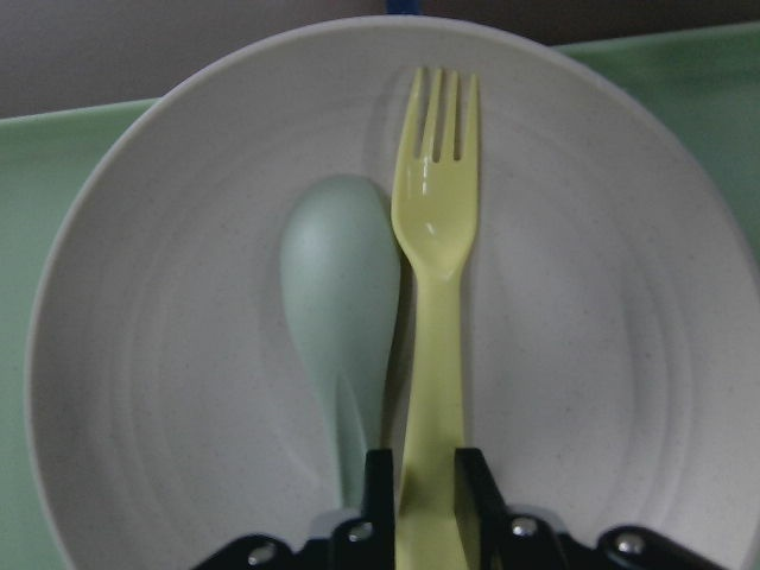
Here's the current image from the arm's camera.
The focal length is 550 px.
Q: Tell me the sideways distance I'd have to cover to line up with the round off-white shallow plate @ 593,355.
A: Something like 4.9 centimetres to the right.
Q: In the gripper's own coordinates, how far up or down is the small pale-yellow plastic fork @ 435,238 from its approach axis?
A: The gripper should go 7.2 centimetres up.
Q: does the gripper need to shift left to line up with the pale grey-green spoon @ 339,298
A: yes
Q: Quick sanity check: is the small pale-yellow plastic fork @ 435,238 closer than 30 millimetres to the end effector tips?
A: no
